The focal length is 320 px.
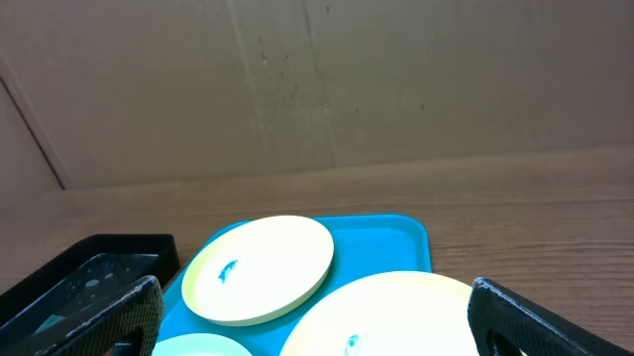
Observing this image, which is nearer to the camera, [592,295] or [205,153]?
[592,295]

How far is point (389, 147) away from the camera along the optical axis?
606 millimetres

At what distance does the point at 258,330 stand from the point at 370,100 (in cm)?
42.1

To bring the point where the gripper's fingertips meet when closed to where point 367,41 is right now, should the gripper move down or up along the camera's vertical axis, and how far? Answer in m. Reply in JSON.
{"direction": "up", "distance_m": 0.263}

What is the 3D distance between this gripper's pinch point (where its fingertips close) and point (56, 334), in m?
0.060

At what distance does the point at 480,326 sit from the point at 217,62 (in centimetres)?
64.4

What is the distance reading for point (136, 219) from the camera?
61.8 cm

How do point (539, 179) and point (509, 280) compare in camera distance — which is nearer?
point (509, 280)

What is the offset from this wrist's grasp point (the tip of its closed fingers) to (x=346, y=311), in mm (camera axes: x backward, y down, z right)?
(-199, 88, 30)

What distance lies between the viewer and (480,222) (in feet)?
1.307

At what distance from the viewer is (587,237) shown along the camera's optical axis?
33.8 centimetres

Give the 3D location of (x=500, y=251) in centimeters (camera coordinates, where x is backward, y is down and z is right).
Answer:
(-34.7, 8.2, 20.3)

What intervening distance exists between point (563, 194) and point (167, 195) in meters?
0.702

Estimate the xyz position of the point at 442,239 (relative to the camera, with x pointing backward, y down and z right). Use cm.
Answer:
(-38.3, 7.6, 15.3)

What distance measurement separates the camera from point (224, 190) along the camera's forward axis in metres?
0.661

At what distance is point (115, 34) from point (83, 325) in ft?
2.528

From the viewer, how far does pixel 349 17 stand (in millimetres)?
529

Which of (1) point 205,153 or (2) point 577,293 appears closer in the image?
(2) point 577,293

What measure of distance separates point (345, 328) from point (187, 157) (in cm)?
59.3

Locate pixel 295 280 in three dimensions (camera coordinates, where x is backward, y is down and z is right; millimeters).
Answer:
(-367, 119, -21)

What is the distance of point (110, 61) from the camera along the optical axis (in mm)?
691

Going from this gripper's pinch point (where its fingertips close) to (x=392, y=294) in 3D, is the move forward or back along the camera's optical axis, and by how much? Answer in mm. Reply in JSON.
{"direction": "forward", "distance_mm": 203}

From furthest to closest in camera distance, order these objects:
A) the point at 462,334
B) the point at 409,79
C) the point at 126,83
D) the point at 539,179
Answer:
the point at 126,83
the point at 409,79
the point at 539,179
the point at 462,334

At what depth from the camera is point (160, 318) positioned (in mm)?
95

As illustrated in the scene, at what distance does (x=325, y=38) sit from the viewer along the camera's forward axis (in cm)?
55.3

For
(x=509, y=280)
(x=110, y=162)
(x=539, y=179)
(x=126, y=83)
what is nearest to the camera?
(x=509, y=280)

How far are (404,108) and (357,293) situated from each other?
1.221 feet
